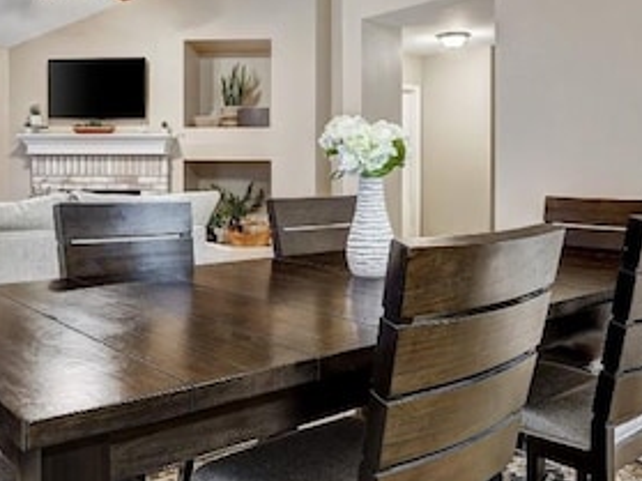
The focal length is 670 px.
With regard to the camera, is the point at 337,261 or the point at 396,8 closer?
the point at 337,261

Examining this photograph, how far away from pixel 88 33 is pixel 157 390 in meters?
7.17

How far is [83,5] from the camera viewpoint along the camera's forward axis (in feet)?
23.0

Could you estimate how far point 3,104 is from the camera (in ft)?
24.4

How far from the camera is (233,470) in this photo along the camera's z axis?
1.33 m

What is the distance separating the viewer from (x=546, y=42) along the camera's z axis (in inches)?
175

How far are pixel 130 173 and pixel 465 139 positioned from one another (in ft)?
13.0

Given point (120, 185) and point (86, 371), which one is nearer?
point (86, 371)

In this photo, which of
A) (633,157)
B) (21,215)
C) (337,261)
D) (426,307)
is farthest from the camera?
(633,157)

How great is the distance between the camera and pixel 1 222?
2957 mm

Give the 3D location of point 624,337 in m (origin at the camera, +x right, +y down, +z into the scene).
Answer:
(0.64, 0.20, 1.48)

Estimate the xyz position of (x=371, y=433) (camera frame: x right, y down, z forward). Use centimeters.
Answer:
(7, 28, 101)

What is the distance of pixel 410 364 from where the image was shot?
99cm

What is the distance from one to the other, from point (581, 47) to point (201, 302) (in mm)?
3590

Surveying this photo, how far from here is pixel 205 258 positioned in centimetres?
365

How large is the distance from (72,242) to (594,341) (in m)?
1.69

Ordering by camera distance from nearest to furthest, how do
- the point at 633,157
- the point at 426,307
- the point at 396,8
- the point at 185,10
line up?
1. the point at 426,307
2. the point at 633,157
3. the point at 396,8
4. the point at 185,10

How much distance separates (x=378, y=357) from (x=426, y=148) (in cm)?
770

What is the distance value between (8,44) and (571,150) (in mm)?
6243

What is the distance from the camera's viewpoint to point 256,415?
1111 millimetres

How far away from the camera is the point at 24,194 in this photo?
7.54 metres

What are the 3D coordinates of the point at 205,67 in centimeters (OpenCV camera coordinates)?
(-134, -201, 756)
